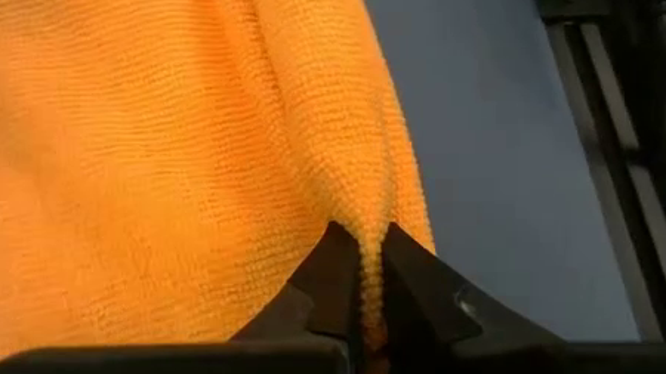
- Depth to the spot at pixel (249, 243), please. I need it in cm. Round it. Leave out the unit.
= 11
- From the camera's viewpoint, is the spot at pixel (499, 8) closer in than the spot at pixel (461, 289)?
= No.
- Say the depth of the spot at pixel (480, 311). I need it in cm. Round it. Leave out the unit.
= 7
- From this vantage point, how far off is the spot at pixel (647, 147), in cm? Round it. Leave out the unit.
= 14
